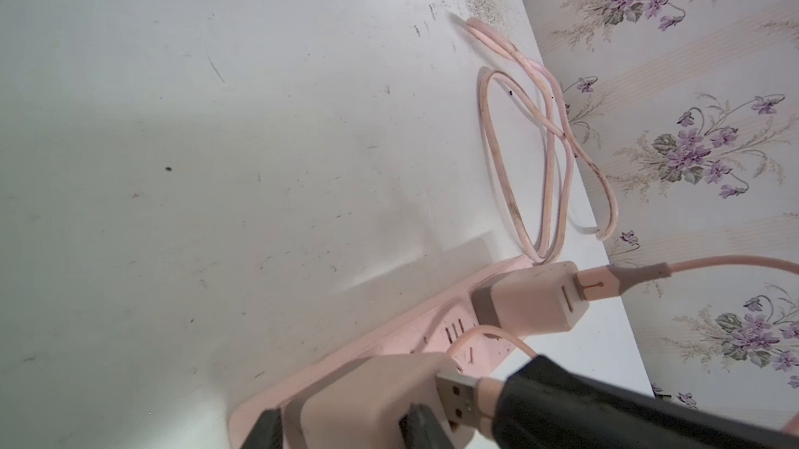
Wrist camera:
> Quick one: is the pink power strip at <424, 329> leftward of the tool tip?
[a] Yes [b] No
b
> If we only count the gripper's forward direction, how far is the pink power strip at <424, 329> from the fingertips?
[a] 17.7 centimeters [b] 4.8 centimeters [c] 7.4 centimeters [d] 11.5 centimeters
c
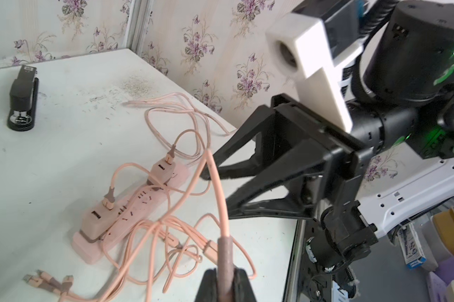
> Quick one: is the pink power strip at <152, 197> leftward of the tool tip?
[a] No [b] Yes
b
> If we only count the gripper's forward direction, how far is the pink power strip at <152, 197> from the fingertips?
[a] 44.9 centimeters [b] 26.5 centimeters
b
